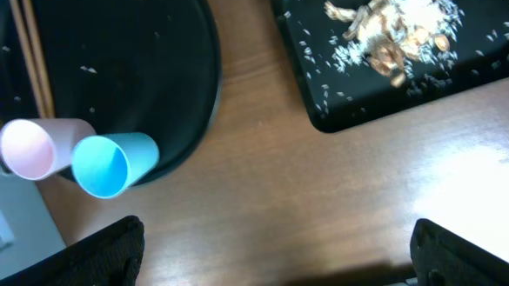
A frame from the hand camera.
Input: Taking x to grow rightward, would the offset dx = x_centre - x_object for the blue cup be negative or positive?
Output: positive
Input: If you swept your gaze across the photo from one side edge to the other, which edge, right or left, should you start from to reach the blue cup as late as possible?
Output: right
